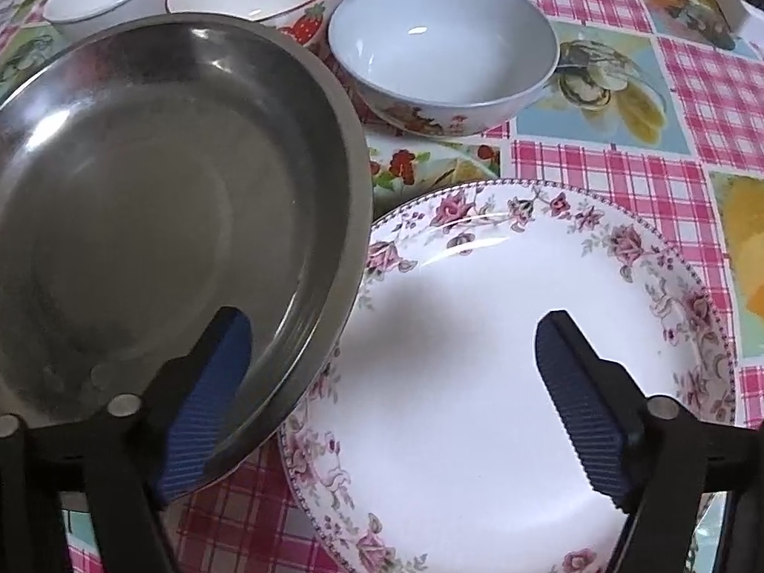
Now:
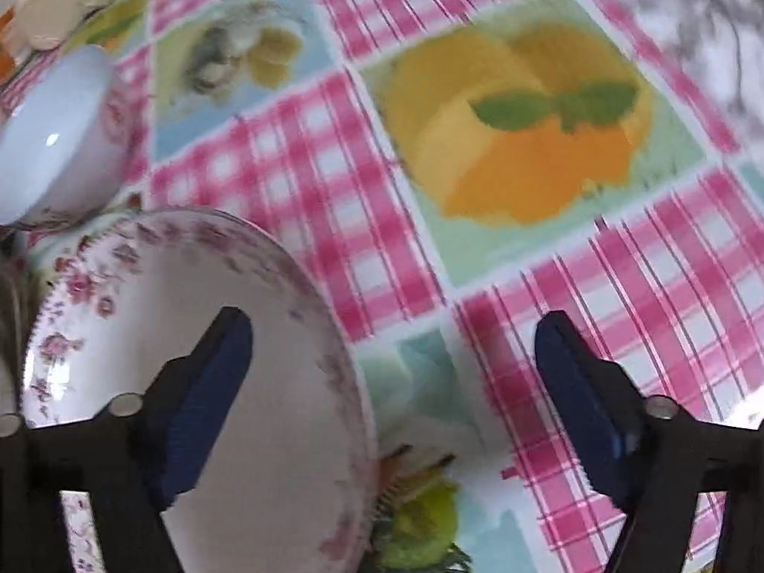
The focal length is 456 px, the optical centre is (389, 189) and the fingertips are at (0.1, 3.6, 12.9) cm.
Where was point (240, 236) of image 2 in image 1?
[660, 256]
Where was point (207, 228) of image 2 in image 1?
[628, 234]
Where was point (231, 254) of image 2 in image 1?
[631, 263]
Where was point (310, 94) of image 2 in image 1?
[674, 167]
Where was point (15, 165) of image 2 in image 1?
[369, 31]
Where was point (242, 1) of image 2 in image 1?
[606, 43]
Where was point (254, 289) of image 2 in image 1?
[640, 299]
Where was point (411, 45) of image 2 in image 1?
[740, 175]
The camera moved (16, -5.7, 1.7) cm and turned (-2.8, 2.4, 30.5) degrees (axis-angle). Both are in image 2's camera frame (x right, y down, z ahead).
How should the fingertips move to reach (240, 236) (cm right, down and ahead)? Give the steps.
Same point in image 1: (660, 256)
Lens distortion: too large to triangulate
Depth ≈ 15.7 cm
Right of the camera ≈ -5.4 cm
Down from the camera ≈ 1.7 cm
From the fingertips = (right, down, depth) - fingertips = (-5.4, 1.7, 15.7) - (0.1, 3.6, 12.9) = (-5.5, -1.9, 2.8) cm
Between the fingers? no
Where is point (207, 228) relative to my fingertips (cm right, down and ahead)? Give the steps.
Same point in image 1: (628, 234)
Lens distortion: too large to triangulate
Depth ≈ 16.4 cm
Right of the camera ≈ -7.0 cm
Down from the camera ≈ 1.5 cm
From the fingertips = (right, down, depth) - fingertips = (-7.0, 1.5, 16.4) - (0.1, 3.6, 12.9) = (-7.1, -2.1, 3.5) cm
Between the fingers? no
